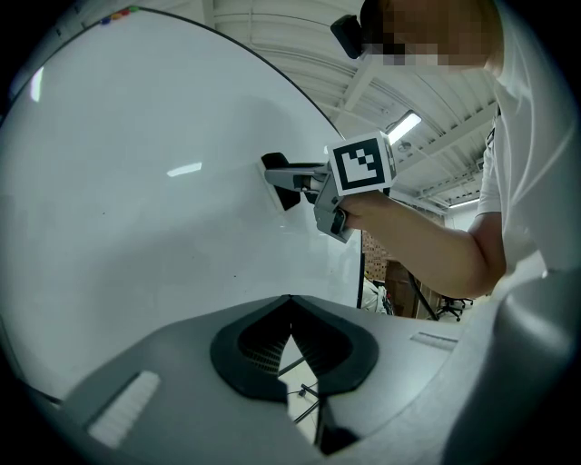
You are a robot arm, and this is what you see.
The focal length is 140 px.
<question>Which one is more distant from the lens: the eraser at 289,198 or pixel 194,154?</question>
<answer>The eraser at 289,198</answer>
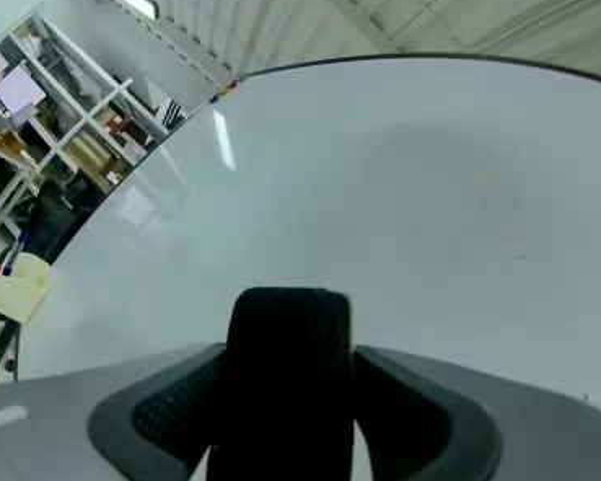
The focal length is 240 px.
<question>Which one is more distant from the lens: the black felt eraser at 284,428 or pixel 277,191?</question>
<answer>Pixel 277,191</answer>
